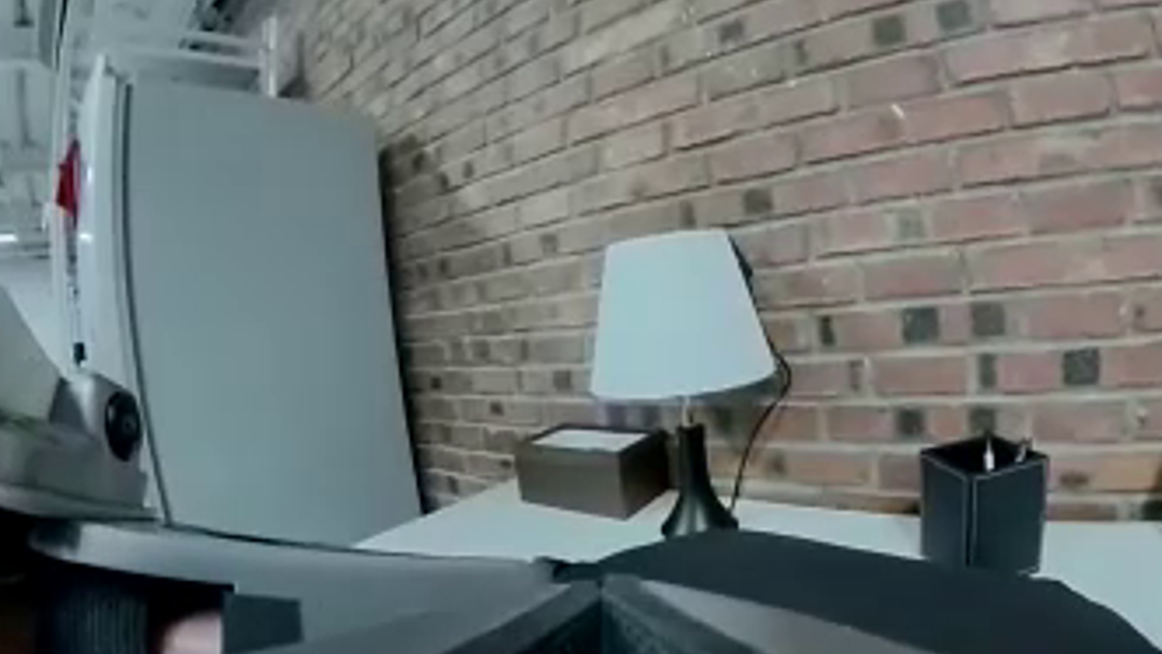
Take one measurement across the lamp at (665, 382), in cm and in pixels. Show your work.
Physical span: about 17.5 cm
Endpoints: (593, 382), (754, 382)
Span in the image = 754 - 593 = 161 px
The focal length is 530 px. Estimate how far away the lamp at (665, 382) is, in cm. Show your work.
Depth = focal length * physical span / span in the image = 530 * 17.5 / 161 = 57.6 cm
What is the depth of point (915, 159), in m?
0.552
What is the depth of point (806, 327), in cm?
65.3
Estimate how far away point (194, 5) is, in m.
1.772
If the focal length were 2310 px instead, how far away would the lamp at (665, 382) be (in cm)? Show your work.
Depth = focal length * physical span / span in the image = 2310 * 17.5 / 161 = 251.1 cm
